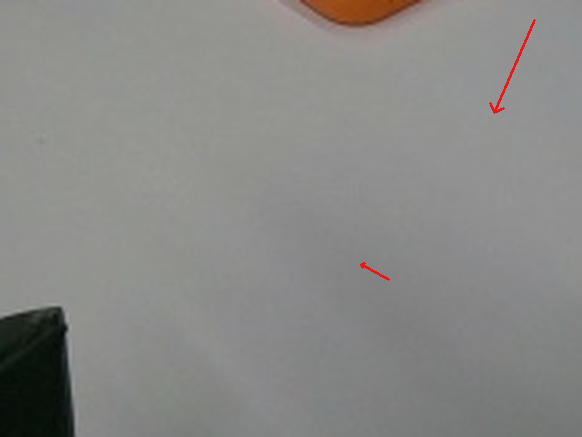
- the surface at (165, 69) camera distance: 21.0cm
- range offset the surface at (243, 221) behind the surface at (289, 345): 2.4cm
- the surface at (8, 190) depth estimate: 18.4cm
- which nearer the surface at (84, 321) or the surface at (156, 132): The surface at (84, 321)
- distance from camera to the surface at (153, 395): 14.2cm
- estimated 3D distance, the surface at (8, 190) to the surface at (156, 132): 4.2cm
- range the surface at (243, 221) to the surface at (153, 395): 4.9cm
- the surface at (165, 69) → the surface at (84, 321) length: 8.8cm
